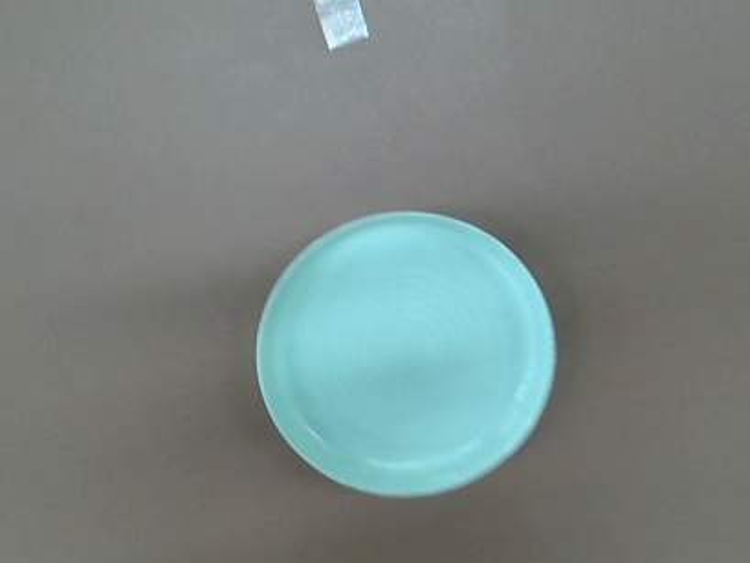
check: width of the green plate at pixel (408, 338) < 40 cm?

yes

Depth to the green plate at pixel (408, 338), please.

44.9 cm

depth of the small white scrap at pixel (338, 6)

39.4 cm

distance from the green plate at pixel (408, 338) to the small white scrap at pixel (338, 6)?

19.7 cm

